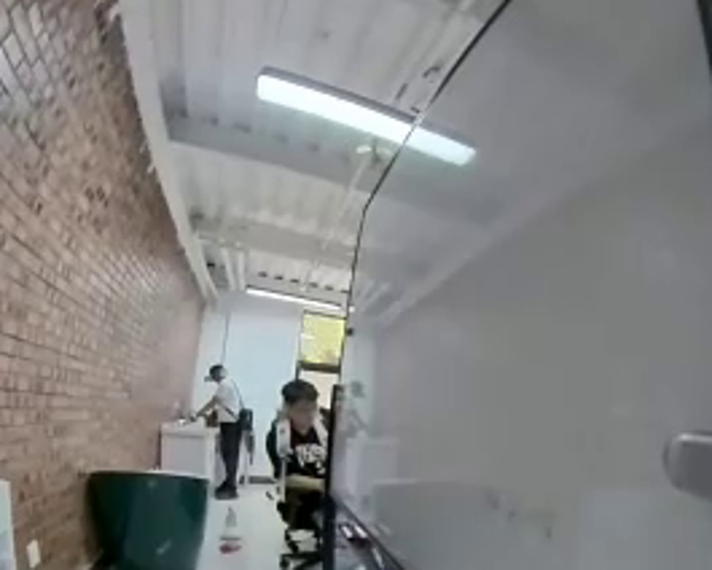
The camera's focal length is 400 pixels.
Looking at the spot at x=393, y=84 and the spot at x=592, y=342, what sits nearer the lens is the spot at x=592, y=342.
Comparing the spot at x=613, y=197 and the spot at x=278, y=71, the more distant object is the spot at x=278, y=71.
The distance separating the spot at x=613, y=197 and the spot at x=592, y=342 is roughly nine centimetres.
From the lens, the spot at x=259, y=544 is about two hundred fifty-four centimetres away.
